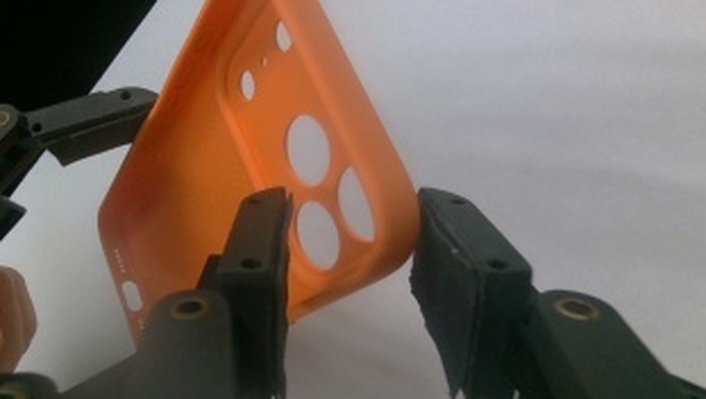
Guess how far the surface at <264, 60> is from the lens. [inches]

4.7 inches.

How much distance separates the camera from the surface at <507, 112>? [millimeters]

236 millimeters.

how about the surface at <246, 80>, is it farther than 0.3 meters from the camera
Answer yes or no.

No.

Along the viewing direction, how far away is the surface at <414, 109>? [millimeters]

262 millimeters.

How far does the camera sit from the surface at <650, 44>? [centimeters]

21.9 centimeters.

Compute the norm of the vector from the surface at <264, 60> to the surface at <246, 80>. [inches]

0.4 inches.

